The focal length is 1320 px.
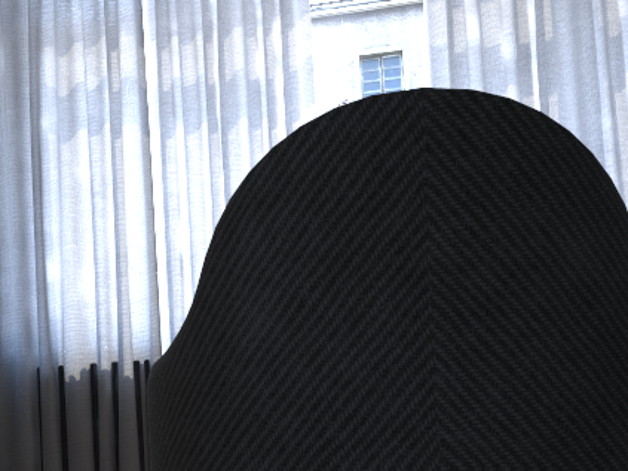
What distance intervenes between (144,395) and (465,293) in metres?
3.91

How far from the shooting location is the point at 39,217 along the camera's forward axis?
5231 millimetres

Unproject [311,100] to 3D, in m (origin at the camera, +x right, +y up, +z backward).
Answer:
(-0.01, 0.50, -5.01)

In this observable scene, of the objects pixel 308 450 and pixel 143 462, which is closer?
pixel 308 450

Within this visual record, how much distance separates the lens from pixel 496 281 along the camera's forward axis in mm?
1295

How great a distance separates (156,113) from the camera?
515 centimetres

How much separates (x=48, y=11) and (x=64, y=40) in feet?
0.58

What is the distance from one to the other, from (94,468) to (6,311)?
2.42ft

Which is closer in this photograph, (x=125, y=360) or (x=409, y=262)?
(x=409, y=262)

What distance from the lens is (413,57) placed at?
531cm

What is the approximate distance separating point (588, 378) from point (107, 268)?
400cm

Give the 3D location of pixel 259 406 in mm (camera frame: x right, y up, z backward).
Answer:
(-56, -175, -1339)

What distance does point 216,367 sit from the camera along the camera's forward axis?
1.38 meters

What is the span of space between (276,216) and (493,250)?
22 centimetres

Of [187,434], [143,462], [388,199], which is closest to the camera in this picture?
[388,199]

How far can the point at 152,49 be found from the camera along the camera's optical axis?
518cm

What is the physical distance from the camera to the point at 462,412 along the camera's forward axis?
1.29 meters

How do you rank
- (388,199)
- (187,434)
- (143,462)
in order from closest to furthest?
(388,199) → (187,434) → (143,462)

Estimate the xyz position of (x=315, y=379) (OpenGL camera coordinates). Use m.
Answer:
(0.00, -0.14, -1.31)

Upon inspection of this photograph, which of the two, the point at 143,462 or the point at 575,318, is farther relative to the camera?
the point at 143,462

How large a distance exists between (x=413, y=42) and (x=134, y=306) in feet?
4.99

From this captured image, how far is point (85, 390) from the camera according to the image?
16.8 ft

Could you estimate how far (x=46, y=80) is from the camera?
5342 mm
